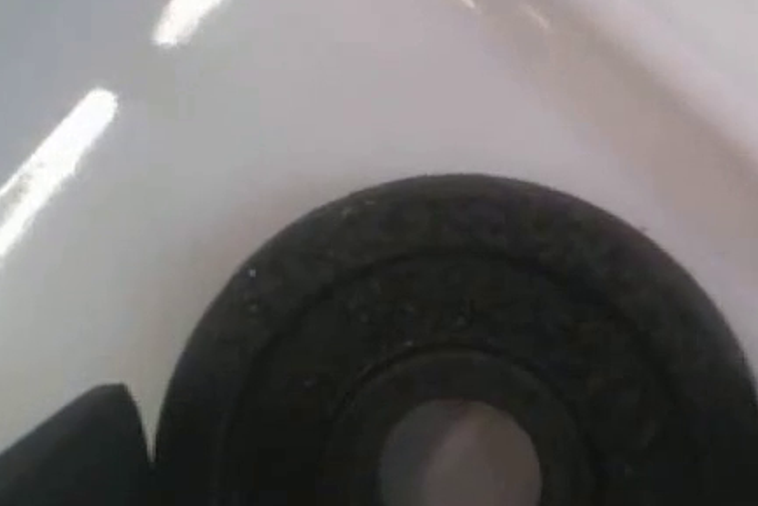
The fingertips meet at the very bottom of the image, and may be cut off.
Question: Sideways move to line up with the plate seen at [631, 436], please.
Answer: 2.4 cm to the right

